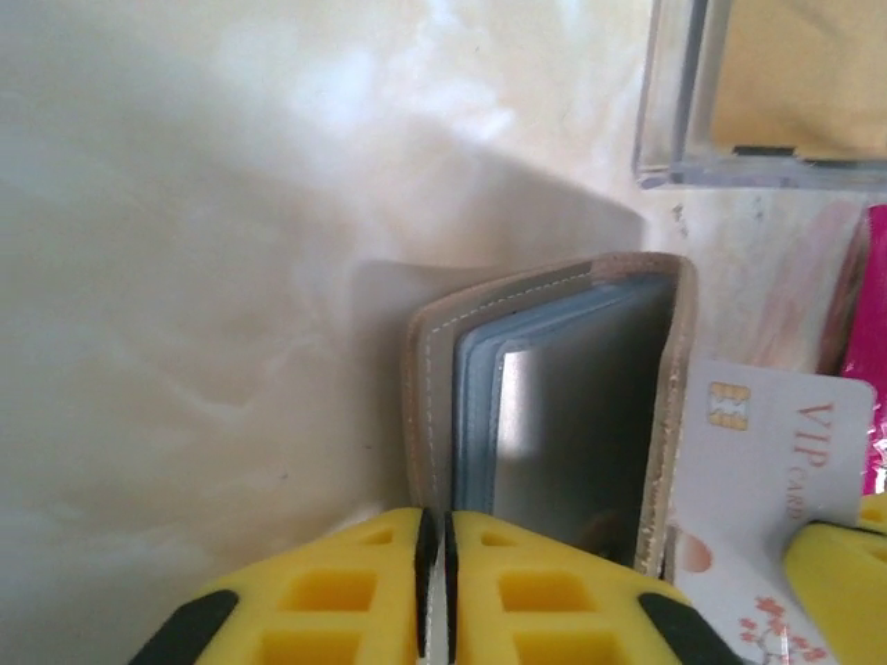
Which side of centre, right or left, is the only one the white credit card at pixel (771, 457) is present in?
right
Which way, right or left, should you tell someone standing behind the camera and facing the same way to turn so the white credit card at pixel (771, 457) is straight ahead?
right
